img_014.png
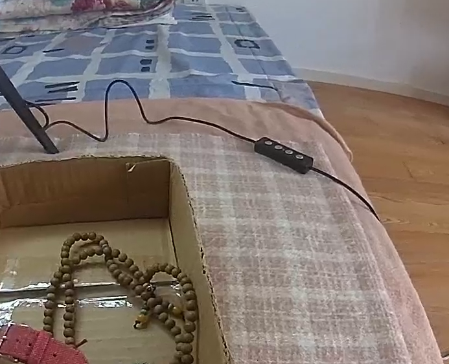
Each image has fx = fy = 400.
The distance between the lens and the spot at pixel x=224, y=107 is 56.5 cm.
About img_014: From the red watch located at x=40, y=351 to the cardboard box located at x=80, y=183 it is 17.4 cm.
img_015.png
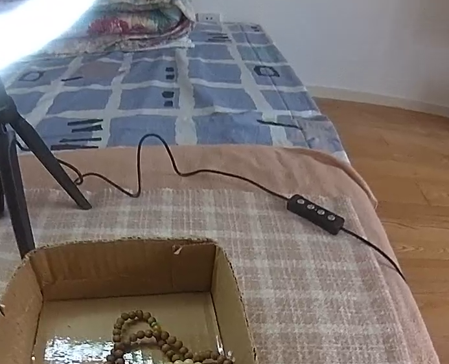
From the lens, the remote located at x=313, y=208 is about 45.8 cm away.
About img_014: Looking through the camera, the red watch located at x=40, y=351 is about 16.7 cm away.
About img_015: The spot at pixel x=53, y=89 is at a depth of 82.4 cm.
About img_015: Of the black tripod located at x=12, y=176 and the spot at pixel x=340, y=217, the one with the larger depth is the spot at pixel x=340, y=217.
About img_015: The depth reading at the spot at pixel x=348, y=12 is 152.0 cm.
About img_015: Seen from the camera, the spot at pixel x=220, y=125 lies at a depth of 68.2 cm.
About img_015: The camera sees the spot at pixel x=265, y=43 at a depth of 121.2 cm.
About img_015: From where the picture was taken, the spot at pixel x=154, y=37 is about 107.1 cm away.
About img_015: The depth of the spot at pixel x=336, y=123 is 152.3 cm.
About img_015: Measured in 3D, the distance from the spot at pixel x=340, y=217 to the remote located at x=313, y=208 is 3.4 cm.
